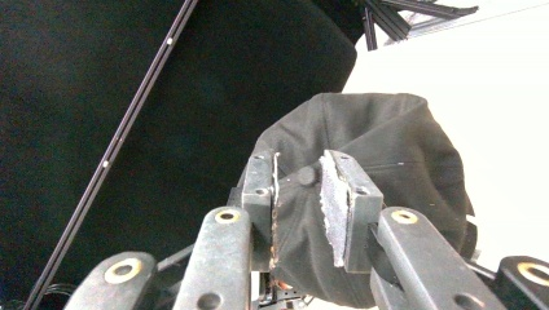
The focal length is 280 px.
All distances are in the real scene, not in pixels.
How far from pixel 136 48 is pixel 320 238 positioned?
1.11 meters

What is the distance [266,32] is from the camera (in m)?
1.28

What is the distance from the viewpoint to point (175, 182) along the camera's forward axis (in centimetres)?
124.6

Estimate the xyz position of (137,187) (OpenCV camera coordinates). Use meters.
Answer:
(-0.576, 0.141, 1.186)

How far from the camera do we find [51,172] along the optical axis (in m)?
1.04

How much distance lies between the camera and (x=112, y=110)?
3.536 feet

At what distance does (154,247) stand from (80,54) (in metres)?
0.84

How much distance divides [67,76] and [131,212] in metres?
0.58

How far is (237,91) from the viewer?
1281 millimetres

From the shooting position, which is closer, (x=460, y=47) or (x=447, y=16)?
(x=460, y=47)

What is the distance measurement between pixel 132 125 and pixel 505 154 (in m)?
1.17

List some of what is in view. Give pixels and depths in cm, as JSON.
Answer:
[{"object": "cap", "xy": [390, 160], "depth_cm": 22.6}]

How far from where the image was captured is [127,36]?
1.05 m

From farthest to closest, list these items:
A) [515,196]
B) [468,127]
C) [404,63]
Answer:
[404,63], [468,127], [515,196]

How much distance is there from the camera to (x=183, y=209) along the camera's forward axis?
4.216 feet

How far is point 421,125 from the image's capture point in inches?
9.37

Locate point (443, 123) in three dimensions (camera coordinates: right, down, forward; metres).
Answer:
(0.259, -0.048, 0.429)

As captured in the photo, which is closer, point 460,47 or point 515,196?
point 515,196
